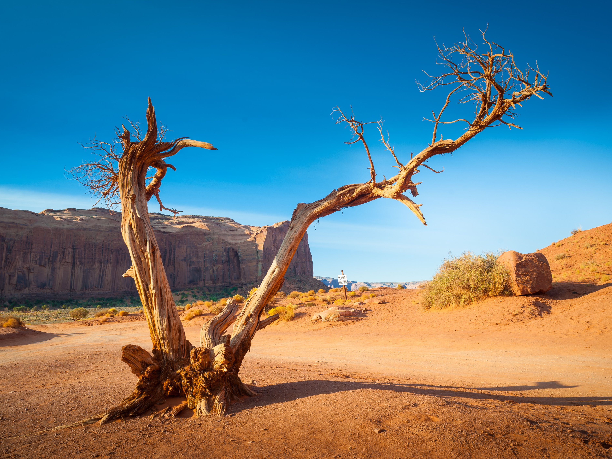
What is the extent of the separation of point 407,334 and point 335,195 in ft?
40.8

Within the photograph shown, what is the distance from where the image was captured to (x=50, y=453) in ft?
11.7

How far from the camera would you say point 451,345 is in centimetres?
1338

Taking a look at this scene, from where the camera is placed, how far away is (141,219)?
5.53m

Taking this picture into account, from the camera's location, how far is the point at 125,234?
561 centimetres

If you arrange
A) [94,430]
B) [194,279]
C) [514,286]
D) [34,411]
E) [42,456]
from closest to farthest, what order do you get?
[42,456] < [94,430] < [34,411] < [514,286] < [194,279]

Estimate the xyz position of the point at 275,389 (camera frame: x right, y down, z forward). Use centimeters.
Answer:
(-52, 276, 604)

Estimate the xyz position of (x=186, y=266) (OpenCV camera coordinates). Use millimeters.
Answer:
(-26447, 8201, 77277)

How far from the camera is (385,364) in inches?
400

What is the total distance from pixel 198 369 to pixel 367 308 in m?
18.6

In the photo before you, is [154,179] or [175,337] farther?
[154,179]

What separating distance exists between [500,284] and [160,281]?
706 inches

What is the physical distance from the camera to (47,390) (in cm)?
695

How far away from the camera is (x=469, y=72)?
5359 mm

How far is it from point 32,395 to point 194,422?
14.1ft

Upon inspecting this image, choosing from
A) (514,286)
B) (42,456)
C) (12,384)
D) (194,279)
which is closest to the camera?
(42,456)

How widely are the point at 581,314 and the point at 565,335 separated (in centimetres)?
209

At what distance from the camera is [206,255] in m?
79.0

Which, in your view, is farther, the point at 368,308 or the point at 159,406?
the point at 368,308

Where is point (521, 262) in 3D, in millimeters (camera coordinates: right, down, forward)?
(11318, 1763, 18319)

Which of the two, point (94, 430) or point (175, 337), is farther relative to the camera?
point (175, 337)

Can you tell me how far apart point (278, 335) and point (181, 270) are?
62891mm

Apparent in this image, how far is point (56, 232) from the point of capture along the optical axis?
208 feet
